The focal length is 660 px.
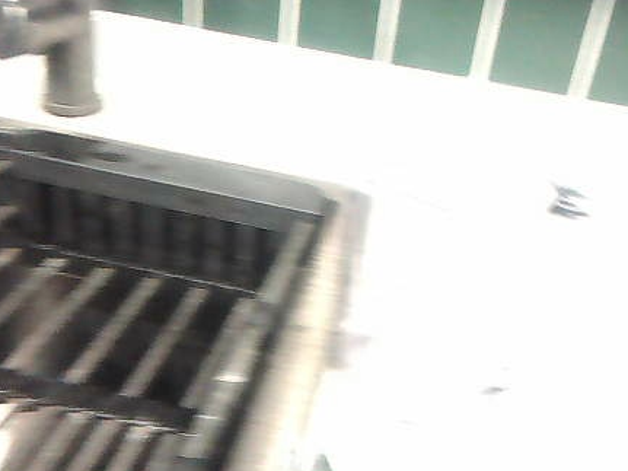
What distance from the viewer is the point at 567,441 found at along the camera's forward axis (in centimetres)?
26.3

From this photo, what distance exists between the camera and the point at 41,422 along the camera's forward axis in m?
0.335

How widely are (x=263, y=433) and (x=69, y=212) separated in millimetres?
251

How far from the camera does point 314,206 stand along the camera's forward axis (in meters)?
0.405

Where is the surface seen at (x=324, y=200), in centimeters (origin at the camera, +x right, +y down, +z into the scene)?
(0.6, -2.2, 41.3)

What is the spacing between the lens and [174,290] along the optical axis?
1.434 ft

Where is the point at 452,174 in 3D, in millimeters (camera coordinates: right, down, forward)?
(104, -46, 488)

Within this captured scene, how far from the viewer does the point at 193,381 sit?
14.39 inches

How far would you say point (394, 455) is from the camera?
0.251 metres

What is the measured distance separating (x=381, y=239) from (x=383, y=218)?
2.8 cm

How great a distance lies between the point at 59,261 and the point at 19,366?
0.309 ft

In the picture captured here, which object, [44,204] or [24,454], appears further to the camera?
[44,204]

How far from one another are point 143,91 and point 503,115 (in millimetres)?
295

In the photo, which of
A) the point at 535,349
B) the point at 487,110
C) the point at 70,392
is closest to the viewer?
the point at 535,349

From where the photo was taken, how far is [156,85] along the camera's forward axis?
1.821ft

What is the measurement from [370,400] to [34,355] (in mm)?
202

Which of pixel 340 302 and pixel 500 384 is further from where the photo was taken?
pixel 340 302

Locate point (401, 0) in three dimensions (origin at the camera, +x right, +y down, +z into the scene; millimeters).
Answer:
(66, -179, 494)

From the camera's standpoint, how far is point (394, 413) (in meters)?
0.269

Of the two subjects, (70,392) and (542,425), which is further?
(70,392)

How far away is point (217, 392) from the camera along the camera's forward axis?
277 mm

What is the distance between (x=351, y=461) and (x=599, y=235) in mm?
263

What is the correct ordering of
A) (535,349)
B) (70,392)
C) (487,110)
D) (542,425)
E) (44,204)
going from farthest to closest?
(487,110) > (44,204) > (70,392) > (535,349) > (542,425)
